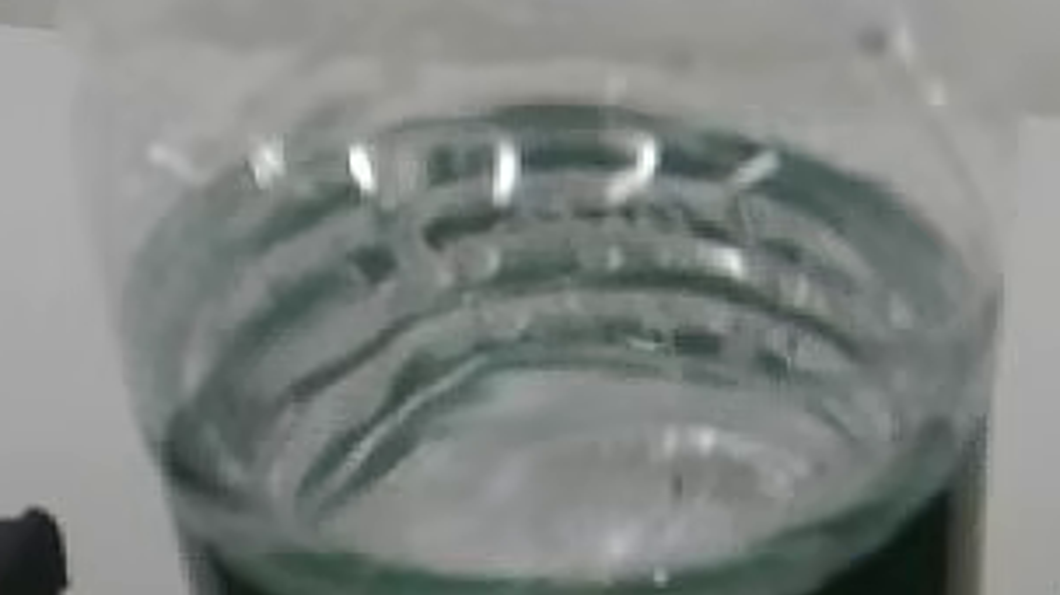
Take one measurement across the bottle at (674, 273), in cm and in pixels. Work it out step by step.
Physical span ≈ 13.9 cm
Opposite edges: (113, 273), (998, 273)
Span in pixels = 998 - 113 = 885 px
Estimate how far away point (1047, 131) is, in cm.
30.1
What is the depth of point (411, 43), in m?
0.334
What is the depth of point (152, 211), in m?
0.288
